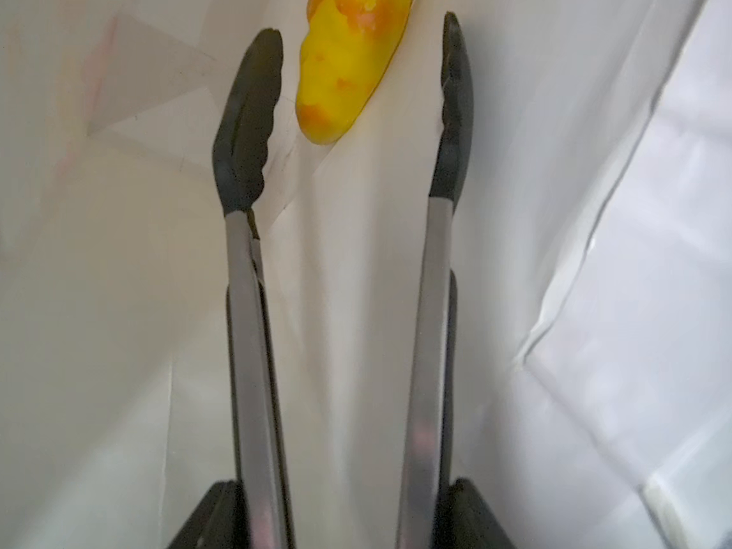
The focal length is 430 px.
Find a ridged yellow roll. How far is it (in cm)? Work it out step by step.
Location: (359, 4)
Edges: (307, 4), (405, 26)
Span in the image = sqrt((405 - 307)^2 + (26 - 4)^2) = 100 px
Actual span: about 5.2 cm
Depth = focal length * actual span / span in the image = 430 * 5.2 / 100 = 22.4 cm
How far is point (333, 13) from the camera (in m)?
0.216
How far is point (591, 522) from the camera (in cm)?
17.2
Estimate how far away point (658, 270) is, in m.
0.156
